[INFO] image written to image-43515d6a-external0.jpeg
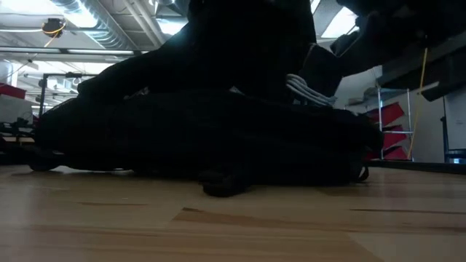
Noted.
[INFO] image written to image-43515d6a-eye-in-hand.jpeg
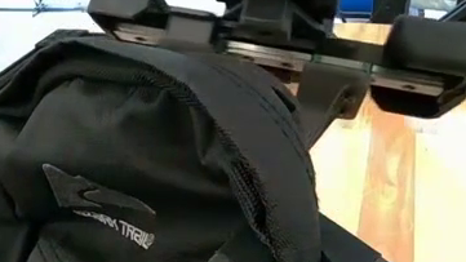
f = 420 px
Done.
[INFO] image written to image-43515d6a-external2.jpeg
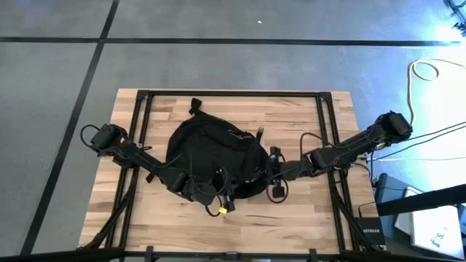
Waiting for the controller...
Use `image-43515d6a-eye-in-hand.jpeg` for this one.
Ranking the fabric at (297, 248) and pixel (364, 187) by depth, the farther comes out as pixel (364, 187).
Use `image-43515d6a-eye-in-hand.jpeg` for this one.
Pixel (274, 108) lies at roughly 9.9 cm from the camera.
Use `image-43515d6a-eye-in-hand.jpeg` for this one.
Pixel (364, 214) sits 35.8 cm from the camera.
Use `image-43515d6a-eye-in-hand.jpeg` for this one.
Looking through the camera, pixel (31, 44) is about 265.1 cm away.
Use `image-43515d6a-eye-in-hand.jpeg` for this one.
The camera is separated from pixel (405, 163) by 40.6 cm.
